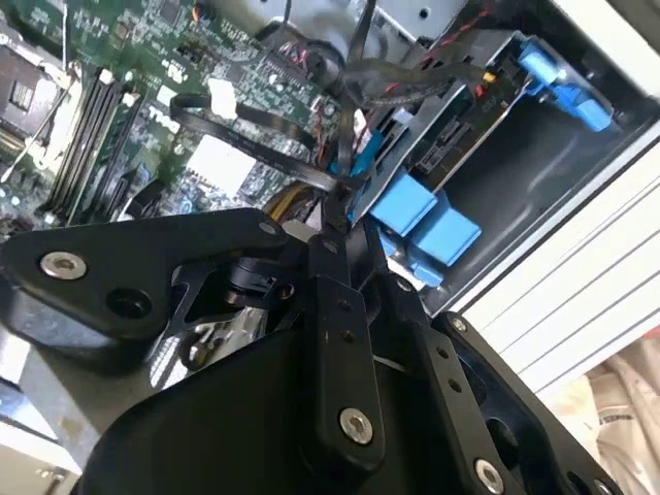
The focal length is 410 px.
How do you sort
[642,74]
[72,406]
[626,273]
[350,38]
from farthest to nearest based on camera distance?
[626,273] → [350,38] → [642,74] → [72,406]

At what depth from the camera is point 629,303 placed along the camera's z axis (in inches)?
15.87

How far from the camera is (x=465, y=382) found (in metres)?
0.085

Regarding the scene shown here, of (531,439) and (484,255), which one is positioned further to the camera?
(484,255)

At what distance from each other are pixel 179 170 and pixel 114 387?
0.990 ft

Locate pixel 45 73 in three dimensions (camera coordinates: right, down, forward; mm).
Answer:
(-214, -131, 305)

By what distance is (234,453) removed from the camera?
0.059 metres

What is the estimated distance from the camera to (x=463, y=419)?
2.90 inches

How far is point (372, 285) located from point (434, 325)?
0.071 ft

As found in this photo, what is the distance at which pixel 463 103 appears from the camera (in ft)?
0.593

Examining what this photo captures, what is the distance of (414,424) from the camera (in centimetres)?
7.8

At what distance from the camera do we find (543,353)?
44.1 centimetres

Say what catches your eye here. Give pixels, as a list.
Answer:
- black disk wire (270, 152)

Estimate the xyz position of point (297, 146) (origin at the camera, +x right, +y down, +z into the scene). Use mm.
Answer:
(-25, -79, 324)

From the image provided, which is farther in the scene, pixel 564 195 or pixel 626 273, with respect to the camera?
pixel 626 273

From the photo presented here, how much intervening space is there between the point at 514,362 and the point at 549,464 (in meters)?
0.413

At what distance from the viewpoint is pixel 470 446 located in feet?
0.224

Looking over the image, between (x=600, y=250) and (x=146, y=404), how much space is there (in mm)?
423
